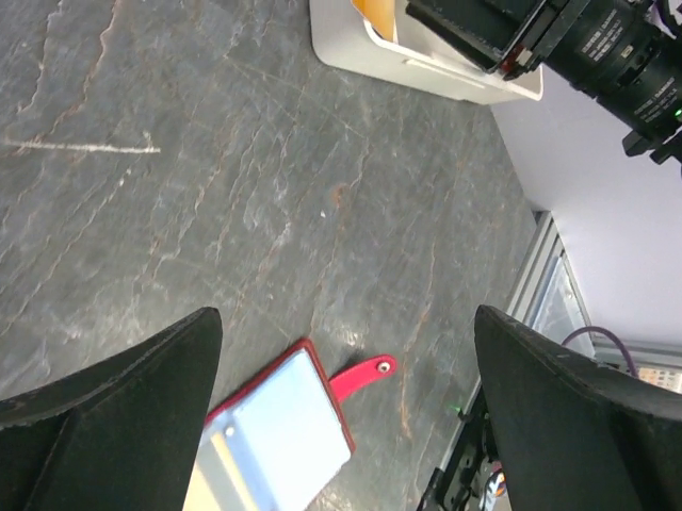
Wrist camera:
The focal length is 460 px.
What's the z-distance of the spot at (587, 302) from the camera? [inches]
Answer:
28.2
What's the z-distance of the spot at (373, 28) from the camera? [inches]
Answer:
11.3
What's the z-distance of the spot at (417, 204) from the camera? [inches]
Answer:
16.3
